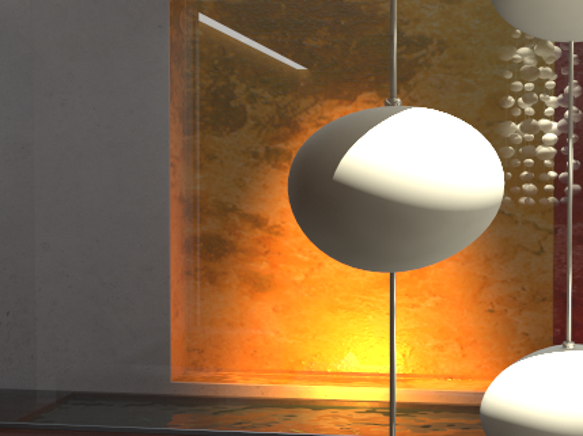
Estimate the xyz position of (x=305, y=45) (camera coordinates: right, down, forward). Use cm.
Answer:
(6, -73, 508)

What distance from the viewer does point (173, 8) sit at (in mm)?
5179

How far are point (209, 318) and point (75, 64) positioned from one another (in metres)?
1.26

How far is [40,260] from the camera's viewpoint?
5327 mm

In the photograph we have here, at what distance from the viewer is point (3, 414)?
5387mm

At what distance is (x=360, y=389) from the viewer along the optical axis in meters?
5.09

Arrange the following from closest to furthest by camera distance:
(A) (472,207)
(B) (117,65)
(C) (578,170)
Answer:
(A) (472,207) < (C) (578,170) < (B) (117,65)

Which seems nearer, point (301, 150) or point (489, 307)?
point (301, 150)

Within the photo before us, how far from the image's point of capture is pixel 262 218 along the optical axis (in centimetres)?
514

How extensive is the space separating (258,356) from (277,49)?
1312 millimetres

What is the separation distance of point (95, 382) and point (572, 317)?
2072 millimetres

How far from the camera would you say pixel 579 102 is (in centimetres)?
489

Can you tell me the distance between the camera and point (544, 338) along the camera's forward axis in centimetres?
495

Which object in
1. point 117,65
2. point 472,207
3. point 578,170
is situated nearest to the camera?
point 472,207

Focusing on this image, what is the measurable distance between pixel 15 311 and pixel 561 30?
499 cm

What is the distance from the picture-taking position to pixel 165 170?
521 centimetres

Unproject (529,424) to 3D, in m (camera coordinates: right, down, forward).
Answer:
(0.11, 0.10, 0.56)

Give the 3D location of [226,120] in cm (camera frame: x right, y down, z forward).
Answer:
(-28, -42, 516)

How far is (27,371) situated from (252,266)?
1128mm

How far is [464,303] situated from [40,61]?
2.12 m

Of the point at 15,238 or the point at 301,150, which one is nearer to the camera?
the point at 301,150

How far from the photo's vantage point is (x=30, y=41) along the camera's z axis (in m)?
5.30

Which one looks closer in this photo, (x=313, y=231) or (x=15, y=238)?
(x=313, y=231)
